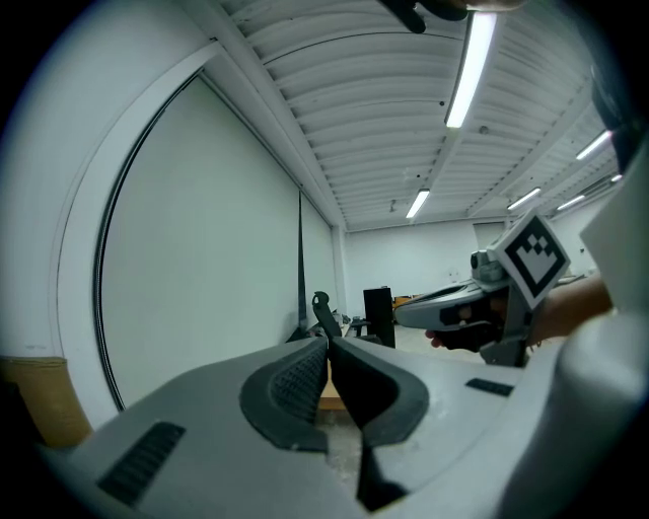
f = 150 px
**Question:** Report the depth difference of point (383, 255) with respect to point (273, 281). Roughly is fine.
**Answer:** 10 feet

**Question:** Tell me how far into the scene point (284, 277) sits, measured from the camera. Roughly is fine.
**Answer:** 5 feet

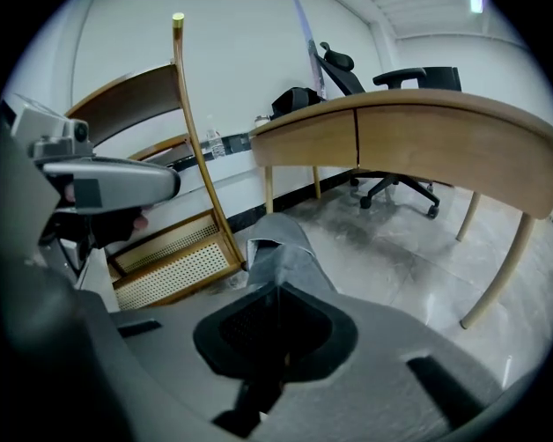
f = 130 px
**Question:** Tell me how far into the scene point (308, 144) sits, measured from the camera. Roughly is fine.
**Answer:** 1 foot

